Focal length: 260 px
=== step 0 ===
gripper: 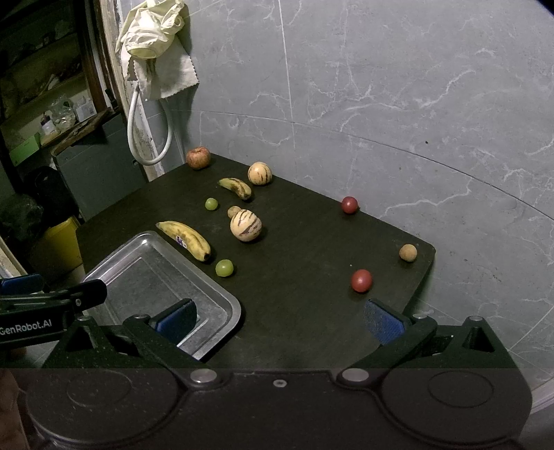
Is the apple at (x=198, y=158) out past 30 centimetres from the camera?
yes
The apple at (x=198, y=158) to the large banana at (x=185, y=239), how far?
Close to 32 centimetres.
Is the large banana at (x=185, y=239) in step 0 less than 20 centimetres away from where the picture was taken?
no
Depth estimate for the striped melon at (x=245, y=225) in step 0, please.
About 42 centimetres.
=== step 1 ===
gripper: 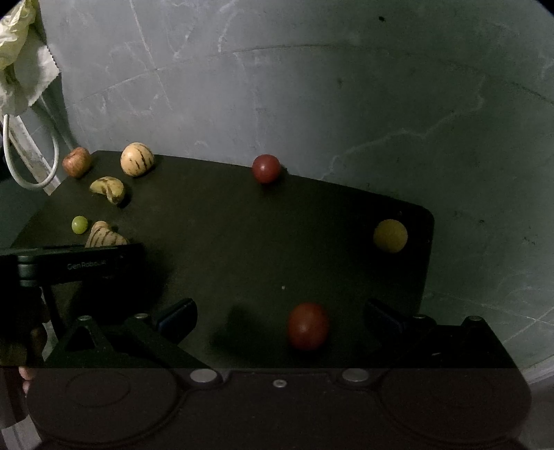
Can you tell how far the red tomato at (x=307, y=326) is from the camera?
Close to 15 centimetres.
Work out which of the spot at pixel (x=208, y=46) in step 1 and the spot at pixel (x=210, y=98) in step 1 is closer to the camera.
The spot at pixel (x=208, y=46) in step 1, I think.
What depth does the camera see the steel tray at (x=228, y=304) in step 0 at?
34 centimetres, roughly.
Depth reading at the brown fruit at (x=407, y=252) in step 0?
Around 36 centimetres.
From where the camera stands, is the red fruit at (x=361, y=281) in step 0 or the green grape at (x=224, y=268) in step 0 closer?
I'd say the red fruit.
